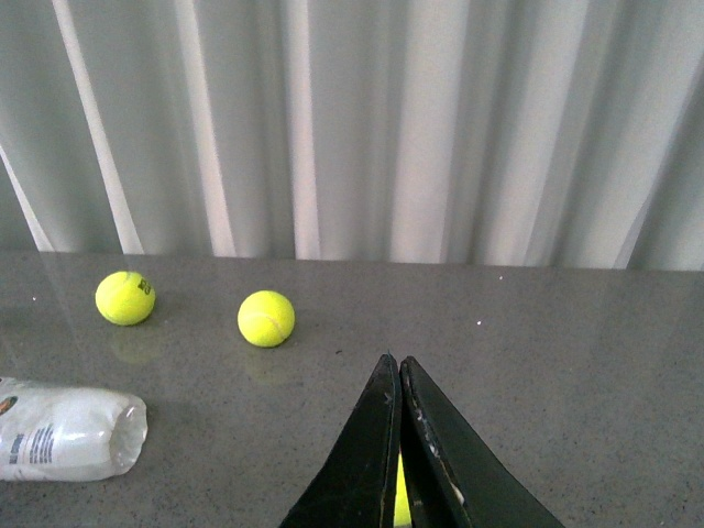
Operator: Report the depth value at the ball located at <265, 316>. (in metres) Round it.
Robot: 0.51m.
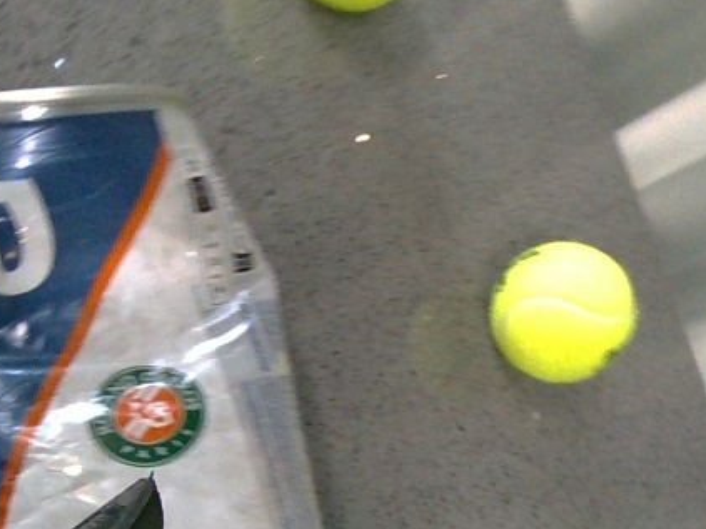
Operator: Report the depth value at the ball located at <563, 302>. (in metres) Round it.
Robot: 0.30m.
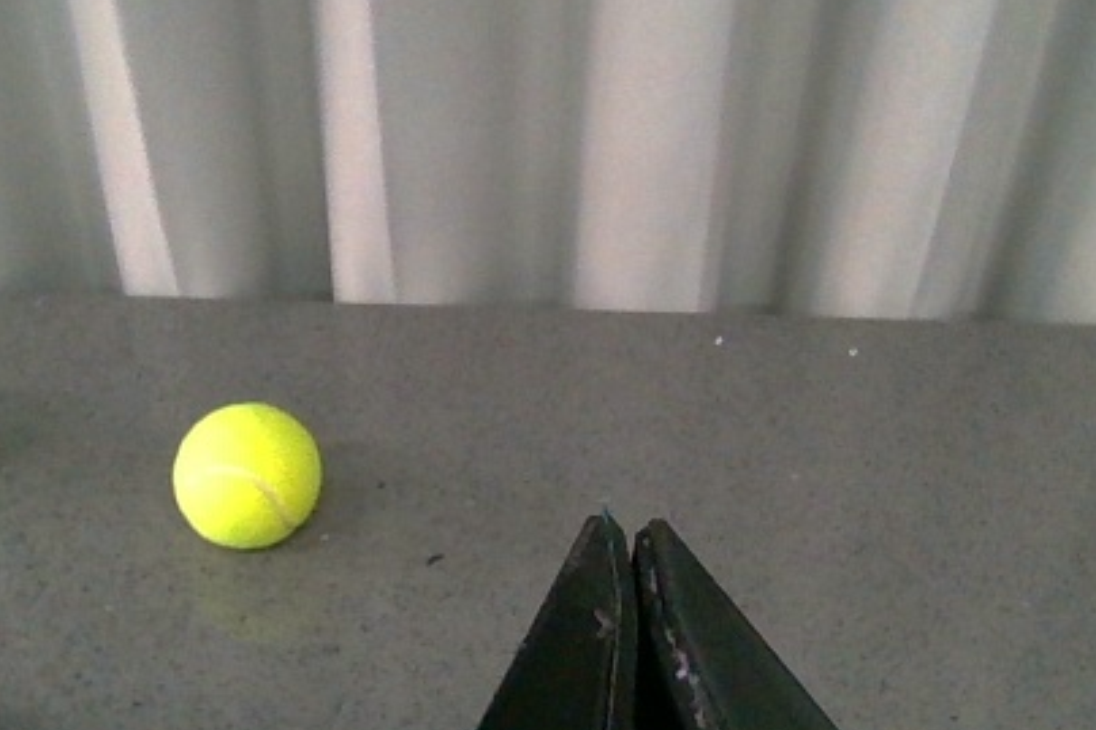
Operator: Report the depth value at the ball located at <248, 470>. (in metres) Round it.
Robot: 0.49m.
